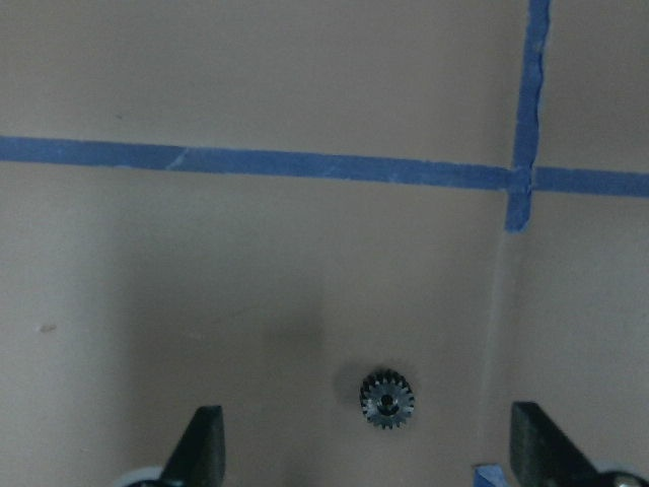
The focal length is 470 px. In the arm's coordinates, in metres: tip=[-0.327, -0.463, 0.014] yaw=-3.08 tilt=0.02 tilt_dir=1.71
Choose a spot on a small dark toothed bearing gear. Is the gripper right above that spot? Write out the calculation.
Small dark toothed bearing gear: at (386, 393)
Where the gripper would land: (359, 387)
Offset right in the image ≈ 0.010 m
Offset up in the image ≈ -0.002 m
Image right, in the arm's axes = (cos(yaw), sin(yaw)) = (cos(-3.08), sin(-3.08)) = (-0.998, -0.062)
Image up, in the arm's axes = (-sin(yaw), cos(yaw)) = (0.062, -0.998)
Move = offset right * image right + offset up * image up = 0.010 * (-0.998, -0.062) + (-0.002) * (0.062, -0.998) = (-0.010, 0.001) m
Goal = tip + move = (-0.327, -0.463) + (-0.010, 0.001) = (-0.337, -0.462) m
Distance to move = sqrt((-0.010)^2 + 0.001^2) = 0.010 m
Lined up (within 0.02 m)? 0.010 < 0.02, so yes
